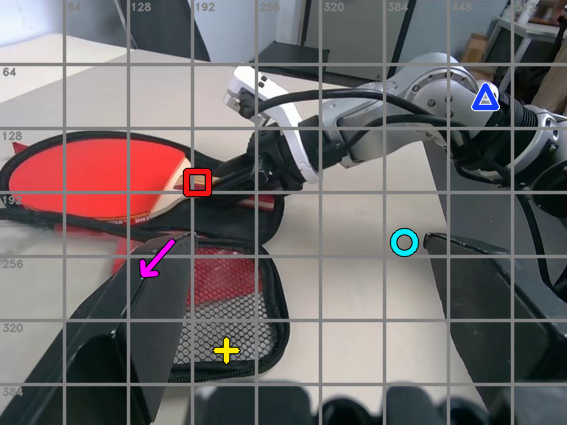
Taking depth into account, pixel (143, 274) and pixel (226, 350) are 17.4 centimetres apart.
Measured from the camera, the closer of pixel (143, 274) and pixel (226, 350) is pixel (143, 274).
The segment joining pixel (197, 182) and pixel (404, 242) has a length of 20.9 centimetres.
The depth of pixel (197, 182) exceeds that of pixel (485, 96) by 7.4 centimetres.
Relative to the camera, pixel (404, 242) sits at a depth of 34.6 centimetres.
